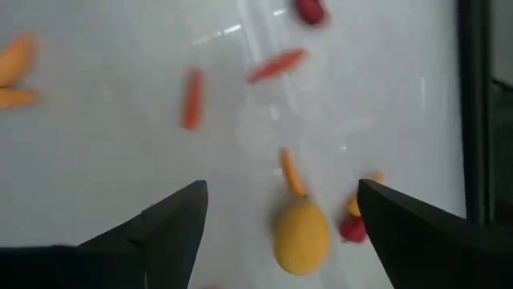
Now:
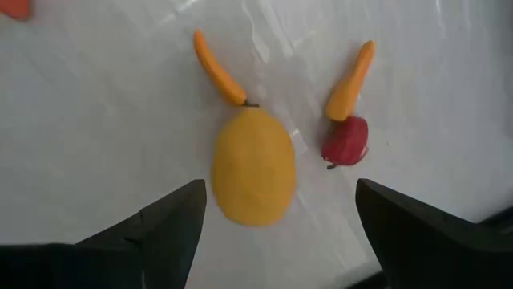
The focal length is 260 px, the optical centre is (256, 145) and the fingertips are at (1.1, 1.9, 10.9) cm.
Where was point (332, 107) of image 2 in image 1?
[352, 206]
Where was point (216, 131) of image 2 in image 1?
[286, 207]
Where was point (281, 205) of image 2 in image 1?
[318, 265]
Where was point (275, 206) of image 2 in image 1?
[314, 265]
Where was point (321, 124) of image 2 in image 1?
[341, 213]
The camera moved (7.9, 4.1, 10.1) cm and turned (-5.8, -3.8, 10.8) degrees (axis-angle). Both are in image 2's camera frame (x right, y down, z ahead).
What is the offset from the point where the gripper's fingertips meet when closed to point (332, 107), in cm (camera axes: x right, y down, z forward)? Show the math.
Same point in image 1: (352, 206)
Lens distortion: small
Without the rotation = (352, 206) rotated by (5.8, 3.8, -10.8) degrees = (378, 159)
Parallax in y = 159 - 107 = 52 px
Pixels from centre = 159 - 145 = 14 px
Depth = (focal length · move down - pixels from centre · move ahead) / parallax = (260 · 4.1 - 14 · 10.1) / 52 = (1066 - 141.4) / 52 = 924.6 / 52 = 17.8 cm
Right of the camera = (x - centre x) · depth / focal length = (332 - 256) · 17.8 / 260 = 5.2 cm
Down from the camera = (y - centre y) · depth / focal length = (107 - 145) · 17.8 / 260 = -2.6 cm
Offset = (right, down, depth) - fingertips = (5.2, -2.6, 17.8) - (1.1, 1.9, 10.9) = (4.1, -4.5, 6.9) cm
Would closing now pinch that exact spot? no
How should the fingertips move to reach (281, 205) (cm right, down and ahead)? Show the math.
Same point in image 1: (318, 265)
Lens distortion: small
Without the rotation = (318, 265) rotated by (5.8, 3.8, -10.8) degrees = (352, 222)
Parallax in x = 352 - 281 = 71 px
Pixels from centre = 352 - 256 = 96 px
Depth = (focal length · move right - pixels from centre · move ahead) / parallax = (260 · 7.9 - 96 · 10.1) / 71 = (2054 - 969.6) / 71 = 1084.4 / 71 = 15.3 cm
Right of the camera = (x - centre x) · depth / focal length = (281 - 256) · 15.3 / 260 = 1.5 cm
Down from the camera = (y - centre y) · depth / focal length = (205 - 145) · 15.3 / 260 = 3.5 cm
Offset = (right, down, depth) - fingertips = (1.5, 3.5, 15.3) - (1.1, 1.9, 10.9) = (0.4, 1.6, 4.4) cm
Would closing now pinch that exact spot? no
